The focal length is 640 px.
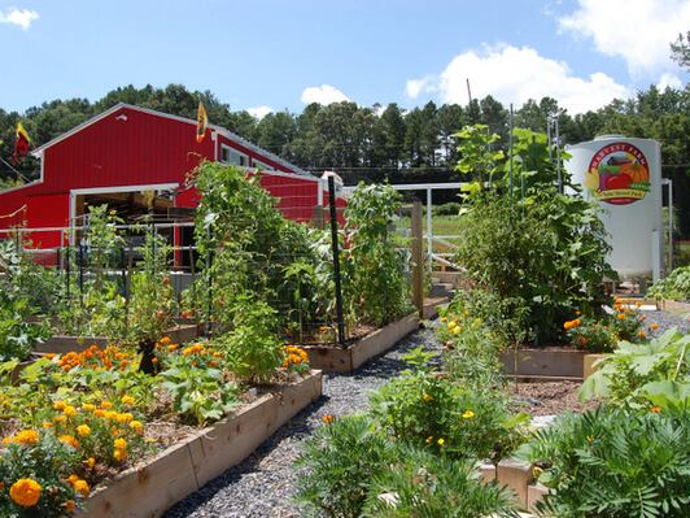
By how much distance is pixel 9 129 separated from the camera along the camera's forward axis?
59.7m

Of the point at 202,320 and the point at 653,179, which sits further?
the point at 653,179

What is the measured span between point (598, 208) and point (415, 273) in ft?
10.7

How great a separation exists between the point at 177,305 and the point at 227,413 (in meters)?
4.04

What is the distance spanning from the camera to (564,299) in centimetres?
569

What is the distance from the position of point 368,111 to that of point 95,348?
245 feet

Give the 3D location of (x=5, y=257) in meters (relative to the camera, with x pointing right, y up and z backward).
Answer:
(-4.02, 0.02, -7.49)

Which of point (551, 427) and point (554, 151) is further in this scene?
point (554, 151)

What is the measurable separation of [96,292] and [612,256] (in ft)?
37.7

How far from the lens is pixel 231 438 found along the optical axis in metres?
3.57

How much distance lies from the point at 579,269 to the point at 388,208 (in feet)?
7.13

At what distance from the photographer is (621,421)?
2.09 m

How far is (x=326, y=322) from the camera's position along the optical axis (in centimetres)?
645

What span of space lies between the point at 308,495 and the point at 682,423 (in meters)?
1.28

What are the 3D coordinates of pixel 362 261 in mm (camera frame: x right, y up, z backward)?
(193, -29, -7117)

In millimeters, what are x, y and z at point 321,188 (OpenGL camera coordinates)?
(-492, 1430, -13062)

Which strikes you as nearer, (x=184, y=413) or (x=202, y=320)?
(x=184, y=413)

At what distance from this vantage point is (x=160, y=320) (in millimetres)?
6584

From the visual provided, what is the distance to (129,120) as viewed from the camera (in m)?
20.5

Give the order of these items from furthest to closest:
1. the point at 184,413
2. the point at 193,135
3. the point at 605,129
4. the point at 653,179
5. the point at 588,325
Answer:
the point at 605,129 → the point at 193,135 → the point at 653,179 → the point at 588,325 → the point at 184,413

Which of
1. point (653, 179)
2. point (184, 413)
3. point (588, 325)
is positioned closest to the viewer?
point (184, 413)

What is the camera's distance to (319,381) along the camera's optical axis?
200 inches

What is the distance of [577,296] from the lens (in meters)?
5.85
